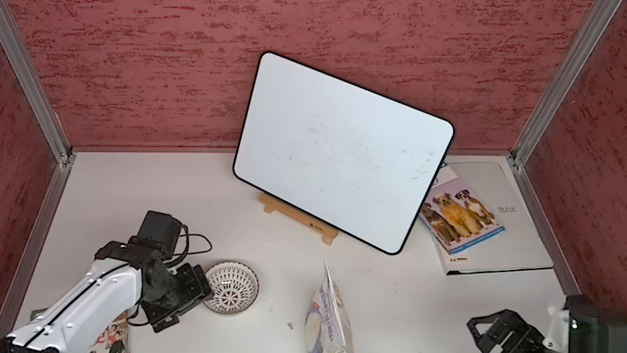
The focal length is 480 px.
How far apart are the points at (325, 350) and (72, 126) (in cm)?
84.6
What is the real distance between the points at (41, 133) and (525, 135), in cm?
120.7
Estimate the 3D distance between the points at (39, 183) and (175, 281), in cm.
60.1
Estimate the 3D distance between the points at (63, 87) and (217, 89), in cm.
35.9
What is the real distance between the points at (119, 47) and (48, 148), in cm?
36.1
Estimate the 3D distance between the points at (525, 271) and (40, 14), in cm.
113.0
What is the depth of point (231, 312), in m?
0.93
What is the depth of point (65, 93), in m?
1.13
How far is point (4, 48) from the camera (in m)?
1.01
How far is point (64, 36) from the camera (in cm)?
102.1
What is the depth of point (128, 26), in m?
1.00
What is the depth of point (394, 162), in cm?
92.0
